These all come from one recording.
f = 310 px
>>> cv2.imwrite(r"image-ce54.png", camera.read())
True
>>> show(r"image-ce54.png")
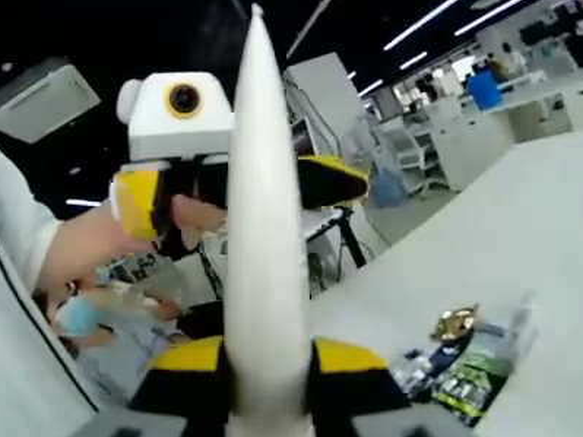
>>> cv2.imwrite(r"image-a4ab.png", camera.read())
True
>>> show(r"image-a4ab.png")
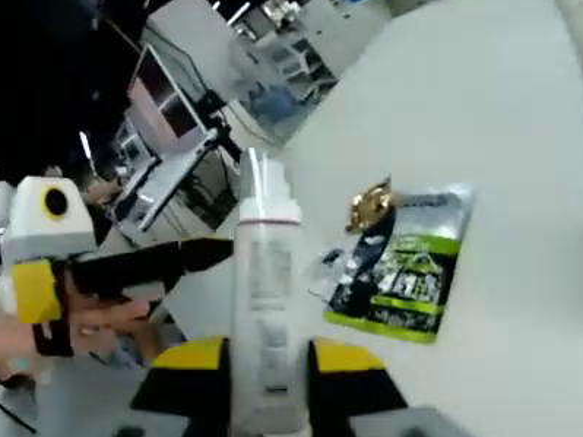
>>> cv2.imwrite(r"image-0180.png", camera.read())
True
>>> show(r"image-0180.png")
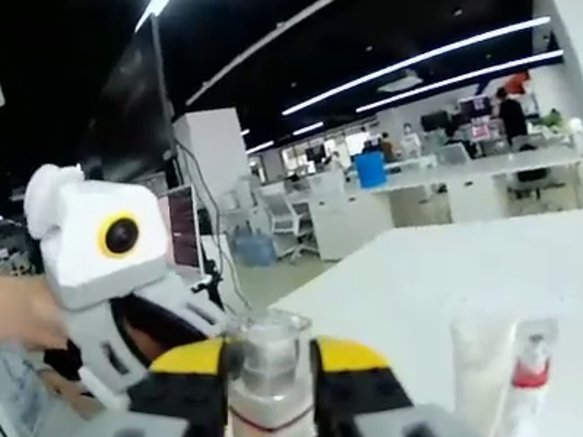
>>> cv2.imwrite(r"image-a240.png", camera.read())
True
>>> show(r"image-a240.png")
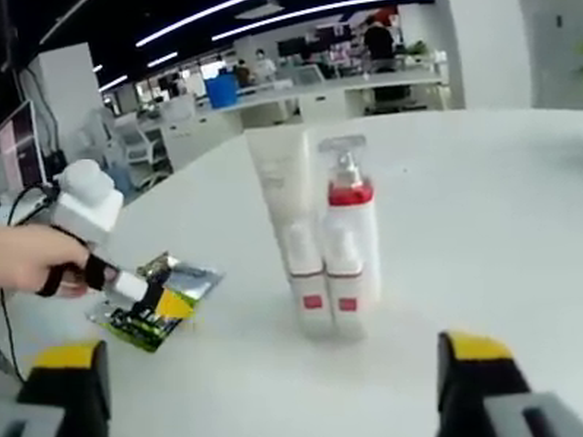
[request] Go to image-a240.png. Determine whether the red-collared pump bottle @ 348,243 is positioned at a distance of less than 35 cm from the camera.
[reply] yes
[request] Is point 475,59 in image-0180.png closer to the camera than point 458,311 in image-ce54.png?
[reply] no
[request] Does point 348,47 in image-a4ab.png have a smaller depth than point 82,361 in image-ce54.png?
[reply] no
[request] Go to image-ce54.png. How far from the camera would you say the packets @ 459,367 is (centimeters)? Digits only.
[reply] 28.1
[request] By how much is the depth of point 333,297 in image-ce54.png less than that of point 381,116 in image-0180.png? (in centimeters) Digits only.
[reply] 475.4
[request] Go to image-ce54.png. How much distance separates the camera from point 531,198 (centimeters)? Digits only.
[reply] 53.3
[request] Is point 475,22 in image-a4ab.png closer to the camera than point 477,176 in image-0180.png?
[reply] yes
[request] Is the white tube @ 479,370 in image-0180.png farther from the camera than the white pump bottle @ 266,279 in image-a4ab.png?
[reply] yes
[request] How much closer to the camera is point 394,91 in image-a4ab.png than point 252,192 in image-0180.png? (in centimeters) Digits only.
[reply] 363.4
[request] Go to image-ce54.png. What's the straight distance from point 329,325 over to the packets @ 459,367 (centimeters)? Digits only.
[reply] 27.4
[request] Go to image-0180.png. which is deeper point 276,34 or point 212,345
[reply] point 276,34
